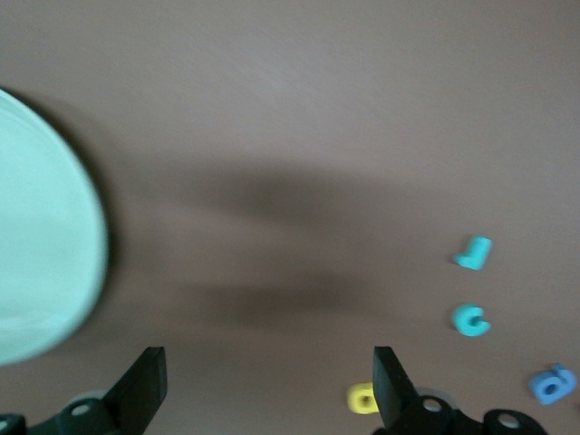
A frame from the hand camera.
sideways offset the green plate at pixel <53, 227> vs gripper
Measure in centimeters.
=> Maybe 16.0 centimeters to the left.
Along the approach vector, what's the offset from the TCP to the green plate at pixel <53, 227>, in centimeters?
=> 8.7 centimeters from the fingertips.
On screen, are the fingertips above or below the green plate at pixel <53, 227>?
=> In the photo, the fingertips are below the green plate at pixel <53, 227>.
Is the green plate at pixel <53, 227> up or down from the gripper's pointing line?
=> Move the gripper up.
